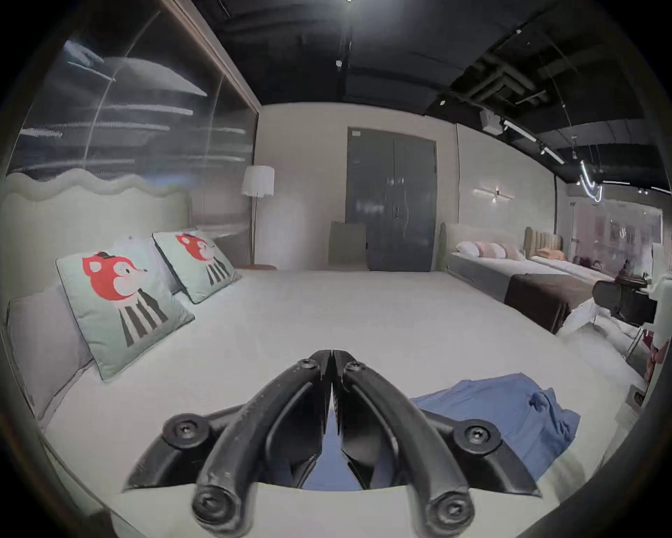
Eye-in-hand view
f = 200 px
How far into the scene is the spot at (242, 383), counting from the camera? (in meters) Roughly 0.36 m.
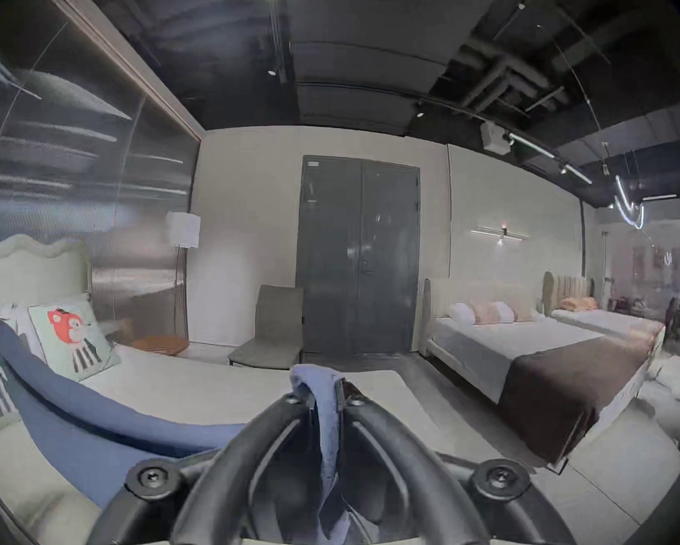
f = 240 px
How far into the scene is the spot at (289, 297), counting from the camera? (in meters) Roughly 1.77 m.
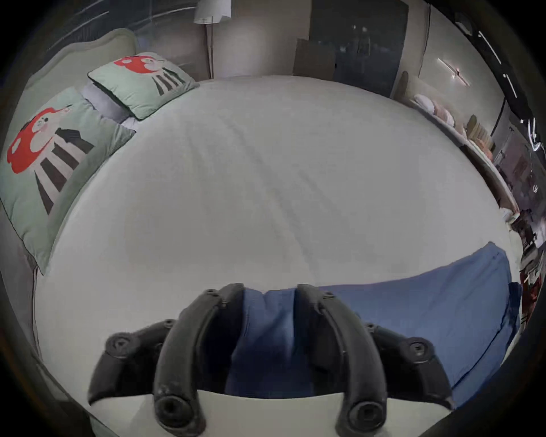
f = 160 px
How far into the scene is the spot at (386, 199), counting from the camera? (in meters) Roughly 0.17 m.
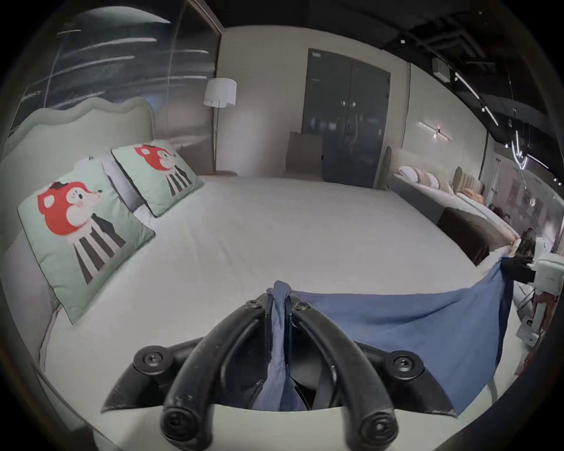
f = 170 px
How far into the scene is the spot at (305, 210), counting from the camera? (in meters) Roughly 0.72 m.
